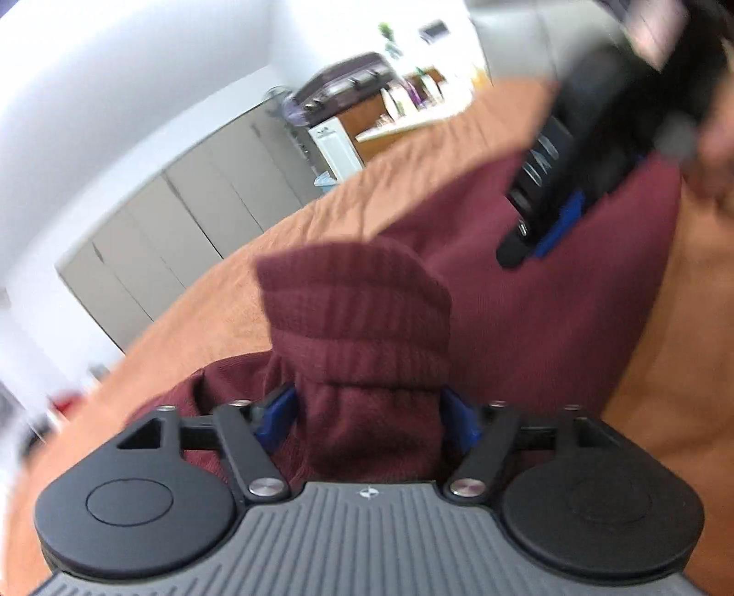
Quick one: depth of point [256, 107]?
It's 2.42 meters away.
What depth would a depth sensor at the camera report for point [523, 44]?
It's about 0.67 meters away.
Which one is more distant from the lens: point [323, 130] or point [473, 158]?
Point [323, 130] is further.
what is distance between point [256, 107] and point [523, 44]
That's roughly 2.39 meters.
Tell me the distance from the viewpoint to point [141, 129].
Roughly 1.94 meters from the viewpoint.
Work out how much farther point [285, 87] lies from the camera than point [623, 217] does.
Roughly 2.17 meters farther from the camera.
